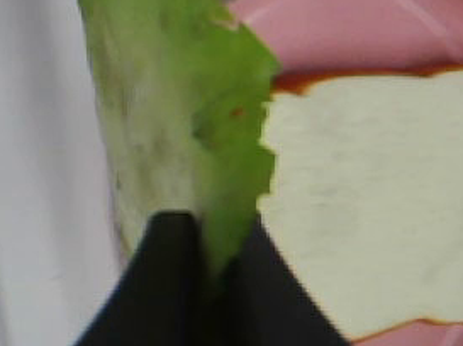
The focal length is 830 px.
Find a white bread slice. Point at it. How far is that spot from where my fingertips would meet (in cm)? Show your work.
Where the fingertips would meet: pixel (198, 271), depth: about 12.1 cm
White bread slice: pixel (377, 211), depth: about 32.3 cm
Forward = object depth - fingertip depth = 32.3 - 12.1 = 20.2 cm
Right of the fingertips: about 6.9 cm
Down from the fingertips: about 3.0 cm
Total distance = sqrt(forward^2 + right^2 + down^2) = sqrt(20.2^2 + 6.9^2 + 3.0^2) = 21.6 cm
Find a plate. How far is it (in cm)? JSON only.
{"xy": [377, 2], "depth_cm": 34.6}
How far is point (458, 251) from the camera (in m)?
0.344
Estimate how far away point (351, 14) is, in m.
0.343
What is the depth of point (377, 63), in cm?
35.0
